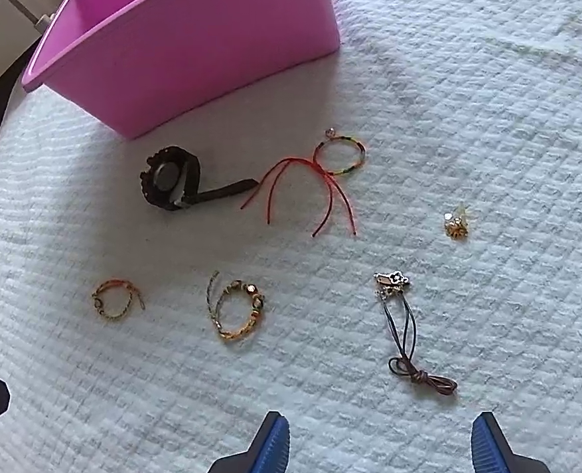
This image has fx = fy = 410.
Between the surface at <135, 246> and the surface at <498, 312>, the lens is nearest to the surface at <498, 312>.
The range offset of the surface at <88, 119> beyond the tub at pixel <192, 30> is 22.2 centimetres.
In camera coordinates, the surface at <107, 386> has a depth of 39.4 centimetres.
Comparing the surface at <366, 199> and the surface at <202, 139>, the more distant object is the surface at <202, 139>.
